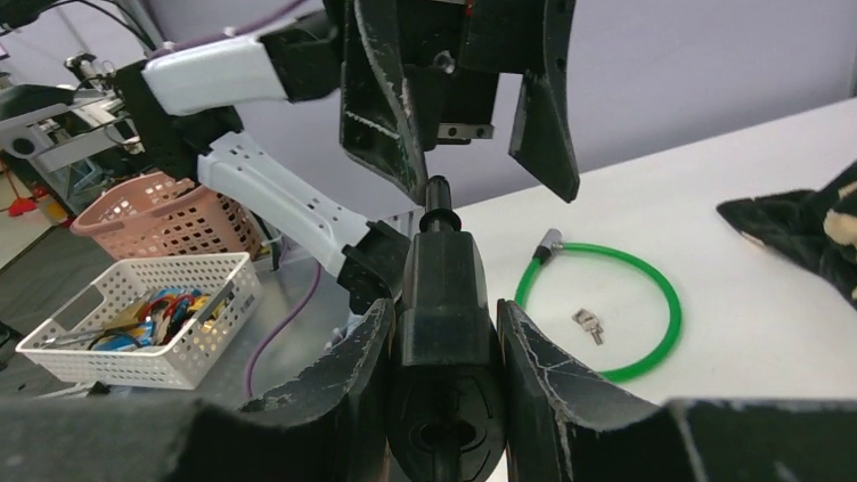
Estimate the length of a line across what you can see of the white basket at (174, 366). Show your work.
True size ~ 30.7 cm
Edges: (33, 331), (245, 319)
Size in the image = sqrt((245 - 33)**2 + (331 - 319)**2) = 212 px
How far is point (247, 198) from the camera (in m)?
0.541
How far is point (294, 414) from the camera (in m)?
0.066
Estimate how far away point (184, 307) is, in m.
0.775
